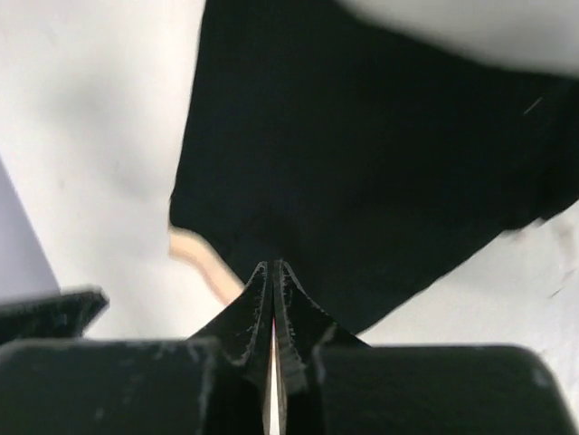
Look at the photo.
From the surface at (526,231), how far is the surface at (29,34)? Answer in centimeters. Reply in plain English.
The distance is about 39.7 cm.
Need the farther of the surface at (484,46) and the surface at (387,274) from the camera. Reply in plain English.
The more distant is the surface at (387,274).
farther from camera: the surface at (29,34) or the surface at (578,140)? Reply in plain English.
The surface at (29,34) is deeper.
Which one's nearer, the surface at (526,231) or the surface at (104,274)? Reply in plain English.
The surface at (526,231) is in front.
Next, the distance between the surface at (12,81) and the surface at (578,140). Answer in centimeters. Reply in plain English.
That's roughly 46.6 cm.
Tell me the distance between the camera and the surface at (12,81). Answer in centimeters. Reply in plain English.
Maybe 38.3 cm.
